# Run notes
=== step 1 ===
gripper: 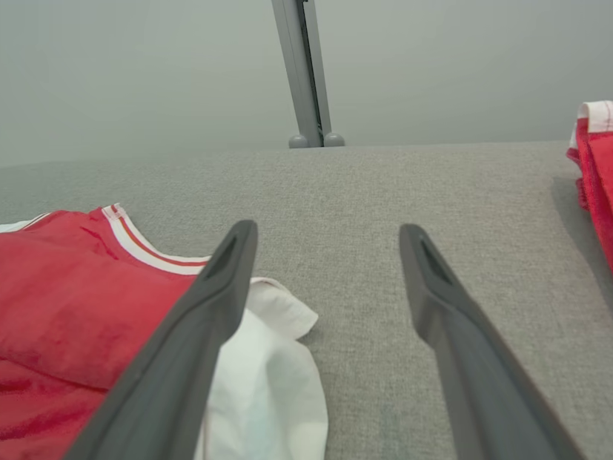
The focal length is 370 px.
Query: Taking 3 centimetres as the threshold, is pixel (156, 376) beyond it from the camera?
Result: yes
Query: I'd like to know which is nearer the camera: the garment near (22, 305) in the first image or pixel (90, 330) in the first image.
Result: Measured from the camera, the closer of the garment near (22, 305) in the first image and pixel (90, 330) in the first image is pixel (90, 330) in the first image.
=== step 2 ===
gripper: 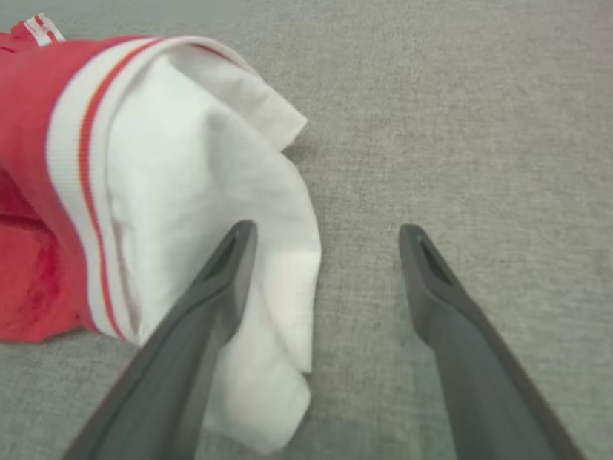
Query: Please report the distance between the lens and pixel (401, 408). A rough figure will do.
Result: Pixel (401, 408) sits 10 centimetres from the camera.
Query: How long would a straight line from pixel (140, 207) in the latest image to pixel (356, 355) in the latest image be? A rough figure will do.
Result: The estimated distance from pixel (356, 355) in the latest image to pixel (140, 207) in the latest image is 7 centimetres.
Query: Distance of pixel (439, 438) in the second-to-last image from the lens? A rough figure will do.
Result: As far as I can tell, pixel (439, 438) in the second-to-last image is 16 centimetres from the camera.
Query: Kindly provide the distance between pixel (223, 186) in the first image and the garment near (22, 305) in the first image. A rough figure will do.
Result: The distance from pixel (223, 186) in the first image to the garment near (22, 305) in the first image is 19 centimetres.
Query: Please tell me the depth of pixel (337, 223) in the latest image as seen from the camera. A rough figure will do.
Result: The z-distance from the camera to pixel (337, 223) in the latest image is 13 centimetres.
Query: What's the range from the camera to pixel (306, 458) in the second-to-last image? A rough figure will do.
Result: The depth of pixel (306, 458) in the second-to-last image is 16 centimetres.
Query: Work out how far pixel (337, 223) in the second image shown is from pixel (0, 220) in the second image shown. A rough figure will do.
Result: In the real scene, pixel (337, 223) in the second image shown and pixel (0, 220) in the second image shown are separated by 12 centimetres, point to point.
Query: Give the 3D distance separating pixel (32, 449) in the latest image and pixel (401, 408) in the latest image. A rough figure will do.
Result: The distance of pixel (32, 449) in the latest image from pixel (401, 408) in the latest image is about 11 centimetres.
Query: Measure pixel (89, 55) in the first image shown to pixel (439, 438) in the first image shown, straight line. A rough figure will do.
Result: Taking depth into account, pixel (89, 55) in the first image shown and pixel (439, 438) in the first image shown are 84 centimetres apart.
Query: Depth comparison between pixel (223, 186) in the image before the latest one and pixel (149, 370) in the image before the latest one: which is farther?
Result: Given pixel (223, 186) in the image before the latest one and pixel (149, 370) in the image before the latest one, the farther one from the lens is pixel (223, 186) in the image before the latest one.
